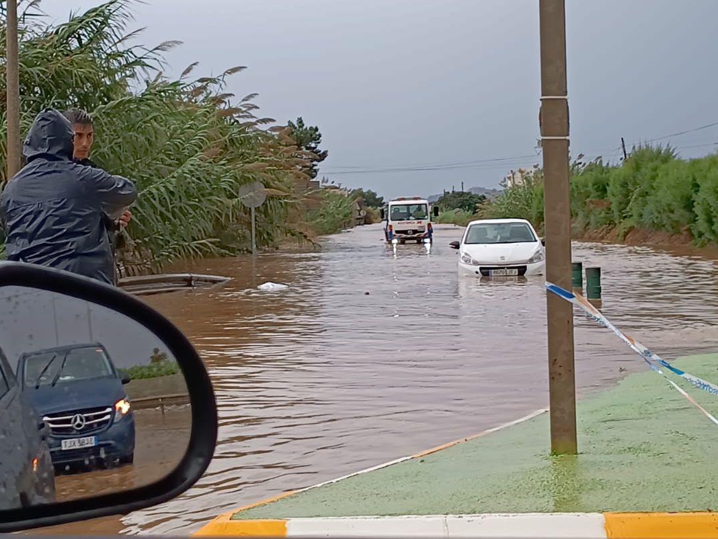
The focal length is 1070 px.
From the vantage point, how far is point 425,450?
6.81m

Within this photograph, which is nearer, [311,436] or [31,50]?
[311,436]

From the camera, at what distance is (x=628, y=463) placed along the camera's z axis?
5.68 meters

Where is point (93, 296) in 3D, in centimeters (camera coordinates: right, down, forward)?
(-57, 6, 229)

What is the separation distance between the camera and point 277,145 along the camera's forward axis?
3488 centimetres

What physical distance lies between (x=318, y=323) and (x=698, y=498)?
972 centimetres

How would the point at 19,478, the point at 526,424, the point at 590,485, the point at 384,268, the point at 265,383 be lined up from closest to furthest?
the point at 19,478, the point at 590,485, the point at 526,424, the point at 265,383, the point at 384,268

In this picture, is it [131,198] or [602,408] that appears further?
[602,408]

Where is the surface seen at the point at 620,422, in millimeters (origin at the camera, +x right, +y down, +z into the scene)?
(1690, 985, 6913)

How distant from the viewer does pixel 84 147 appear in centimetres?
614

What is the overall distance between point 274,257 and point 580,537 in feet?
98.2

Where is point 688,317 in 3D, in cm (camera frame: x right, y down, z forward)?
(426, 62, 1384)

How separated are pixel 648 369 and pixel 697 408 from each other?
8.68ft

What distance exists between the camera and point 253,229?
30.1 meters

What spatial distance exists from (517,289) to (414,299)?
6.39 feet

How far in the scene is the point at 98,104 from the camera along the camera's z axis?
19762mm

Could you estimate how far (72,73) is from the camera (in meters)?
19.3

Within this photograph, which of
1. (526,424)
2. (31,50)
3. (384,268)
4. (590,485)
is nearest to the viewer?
(590,485)

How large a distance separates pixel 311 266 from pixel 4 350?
2670 centimetres

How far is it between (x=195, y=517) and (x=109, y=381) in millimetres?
3524

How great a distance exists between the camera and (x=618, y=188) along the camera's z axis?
4481cm

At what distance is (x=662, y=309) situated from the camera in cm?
1493

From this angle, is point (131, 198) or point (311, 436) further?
point (311, 436)
